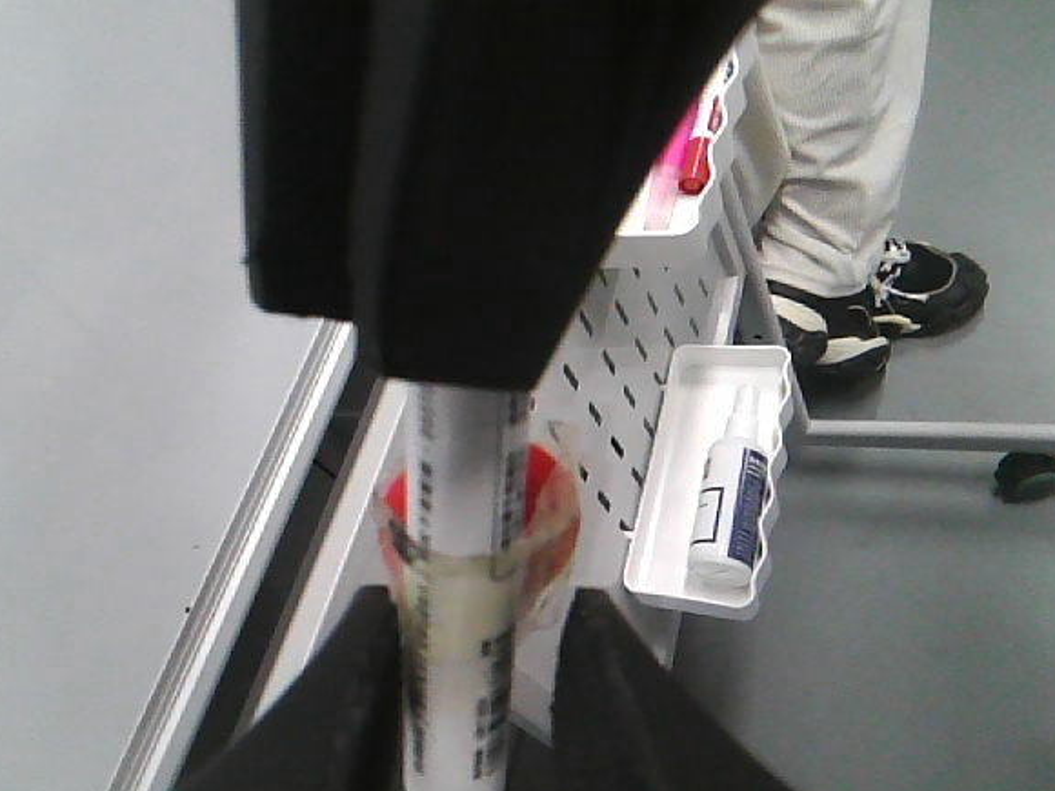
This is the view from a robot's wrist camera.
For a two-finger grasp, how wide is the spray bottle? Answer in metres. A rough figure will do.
0.04 meters.

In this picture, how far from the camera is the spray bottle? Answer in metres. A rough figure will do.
0.58 meters.

